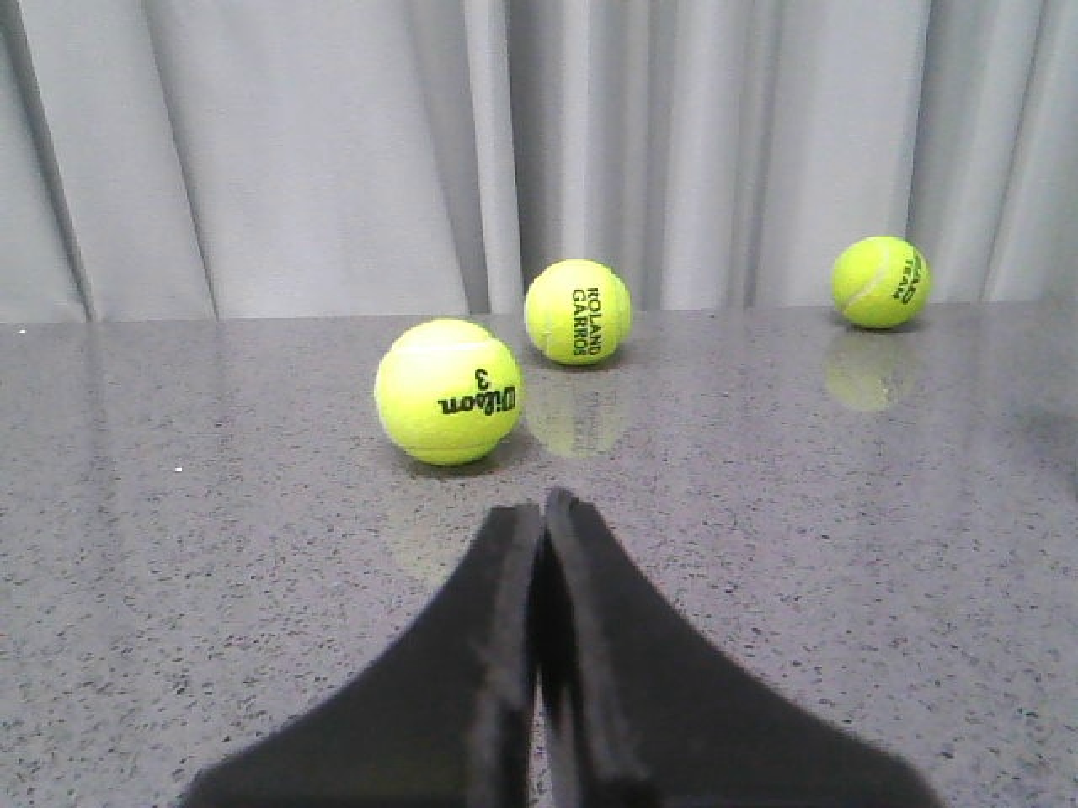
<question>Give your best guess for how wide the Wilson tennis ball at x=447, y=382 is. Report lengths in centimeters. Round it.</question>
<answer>7</answer>
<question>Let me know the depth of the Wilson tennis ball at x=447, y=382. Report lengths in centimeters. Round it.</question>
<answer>36</answer>
